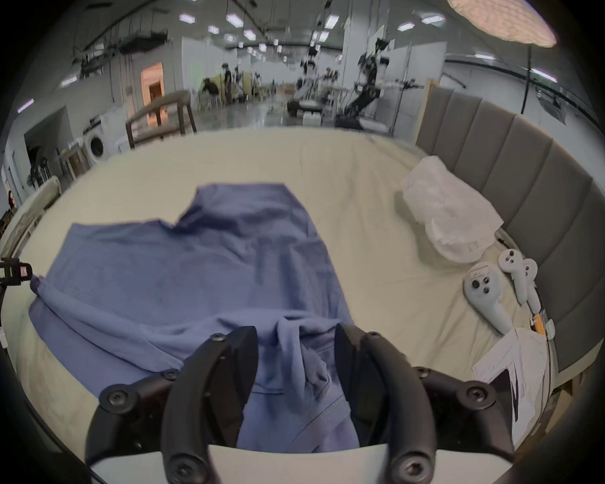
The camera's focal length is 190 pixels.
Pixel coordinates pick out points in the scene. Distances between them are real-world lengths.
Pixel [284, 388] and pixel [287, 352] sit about 3.5 centimetres from each other.
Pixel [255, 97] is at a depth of 529.0 centimetres.
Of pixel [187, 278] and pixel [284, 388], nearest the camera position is pixel [284, 388].
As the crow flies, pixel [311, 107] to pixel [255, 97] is 398.7 centimetres.
